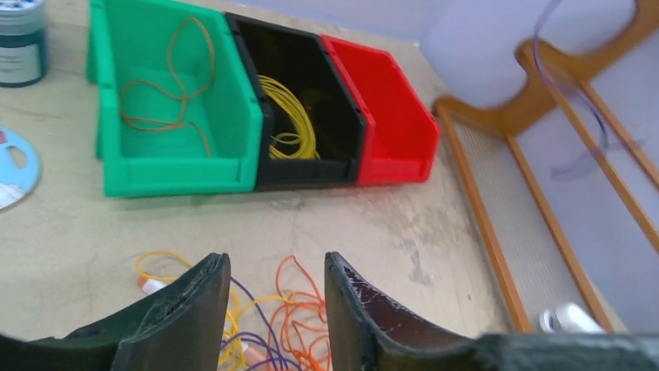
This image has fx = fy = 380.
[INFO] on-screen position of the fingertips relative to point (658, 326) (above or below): above
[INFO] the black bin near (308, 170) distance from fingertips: 21.8 cm
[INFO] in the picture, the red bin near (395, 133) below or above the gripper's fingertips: above
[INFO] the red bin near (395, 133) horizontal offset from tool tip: right: 13.9 cm
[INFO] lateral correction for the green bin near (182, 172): left
